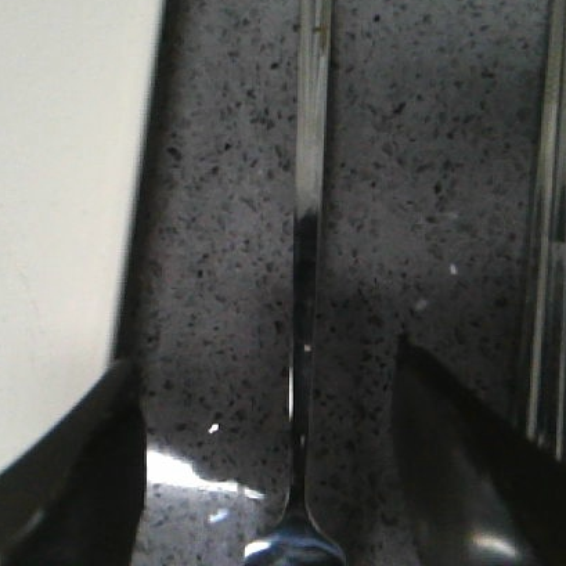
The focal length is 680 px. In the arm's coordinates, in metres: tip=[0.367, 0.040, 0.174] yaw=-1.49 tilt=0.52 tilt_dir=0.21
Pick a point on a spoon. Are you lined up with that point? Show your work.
Spoon: pixel (295, 544)
Going straight down, the gripper lands at: (289, 379)
Gap right in the image: about 0.000 m
Gap up in the image: about -0.038 m
Image right, in the arm's axes = (cos(yaw), sin(yaw)) = (cos(-1.49), sin(-1.49)) = (0.081, -0.997)
Image up, in the arm's axes = (-sin(yaw), cos(yaw)) = (0.997, 0.081)
Move = gap right * image right + gap up * image up = 0.000 * (0.081, -0.997) + (-0.038) * (0.997, 0.081) = (-0.038, -0.003) m
Target = tip + move = (0.367, 0.040) + (-0.038, -0.003) = (0.329, 0.037) m
Length of the move = sqrt((-0.038)^2 + (-0.003)^2) = 0.038 m
Lined up (within 0.02 m)? 0.038 >= 0.02, so no
